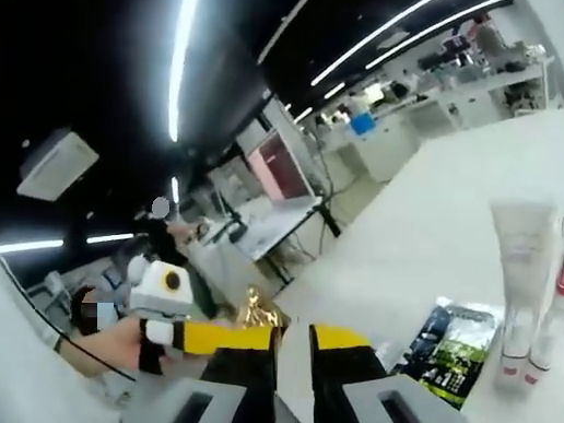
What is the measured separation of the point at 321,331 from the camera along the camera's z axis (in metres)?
0.092

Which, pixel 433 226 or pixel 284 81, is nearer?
pixel 433 226

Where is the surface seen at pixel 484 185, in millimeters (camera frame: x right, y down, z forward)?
(497, -74, 406)

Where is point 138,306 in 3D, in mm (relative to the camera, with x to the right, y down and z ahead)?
(-172, 109, 219)

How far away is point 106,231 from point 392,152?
5436mm

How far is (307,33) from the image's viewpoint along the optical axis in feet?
10.124

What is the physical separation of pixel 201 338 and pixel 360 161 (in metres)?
3.489

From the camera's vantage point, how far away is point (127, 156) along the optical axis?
3010 mm

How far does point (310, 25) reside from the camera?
2882 mm

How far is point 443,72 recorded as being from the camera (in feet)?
9.672

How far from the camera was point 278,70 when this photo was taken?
400.3 cm

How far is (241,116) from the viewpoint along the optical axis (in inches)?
23.77

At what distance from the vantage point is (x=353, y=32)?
321.9cm

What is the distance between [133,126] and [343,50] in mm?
4042

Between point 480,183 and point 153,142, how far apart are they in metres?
3.783

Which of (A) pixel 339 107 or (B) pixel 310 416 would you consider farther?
(A) pixel 339 107

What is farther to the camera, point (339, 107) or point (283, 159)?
point (339, 107)
